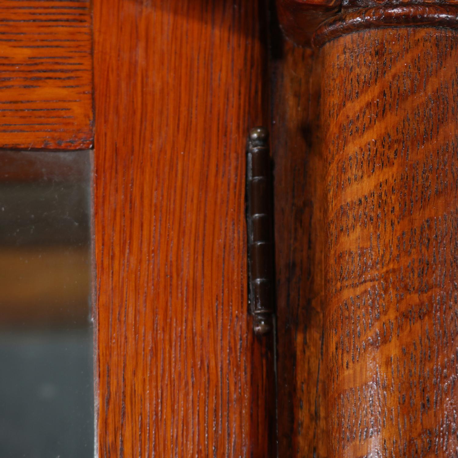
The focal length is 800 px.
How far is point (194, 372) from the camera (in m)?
0.280
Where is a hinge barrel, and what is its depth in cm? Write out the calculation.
Position in the image: (259, 230)
Endpoints: (257, 127), (263, 334)
Span in pixels = √((263 − 257)² + (334 − 127)²) = 207 px
Real span ≈ 7.5 cm
Distance = focal length × real span ÷ span in pixels = 800 × 7.5 ÷ 207 = 29.0 cm
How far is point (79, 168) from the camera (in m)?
0.284
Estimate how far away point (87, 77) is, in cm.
28.3
